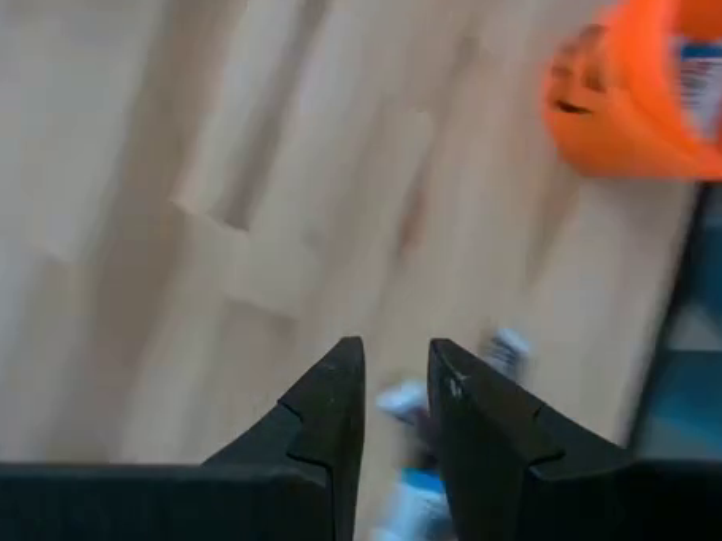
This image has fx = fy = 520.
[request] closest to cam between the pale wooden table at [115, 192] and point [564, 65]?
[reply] pale wooden table at [115, 192]
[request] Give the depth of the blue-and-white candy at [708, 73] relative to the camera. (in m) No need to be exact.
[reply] 0.32
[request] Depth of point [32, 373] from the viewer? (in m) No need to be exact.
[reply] 0.27
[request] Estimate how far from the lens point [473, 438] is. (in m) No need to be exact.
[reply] 0.08
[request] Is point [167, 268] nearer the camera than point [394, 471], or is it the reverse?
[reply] point [167, 268]
